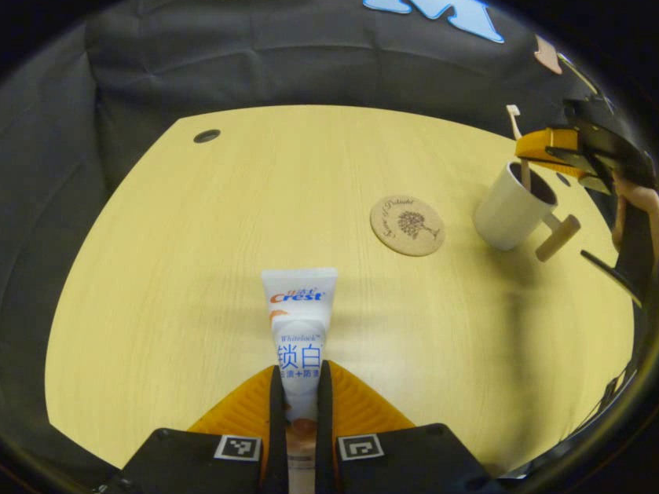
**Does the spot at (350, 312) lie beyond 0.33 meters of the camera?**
no

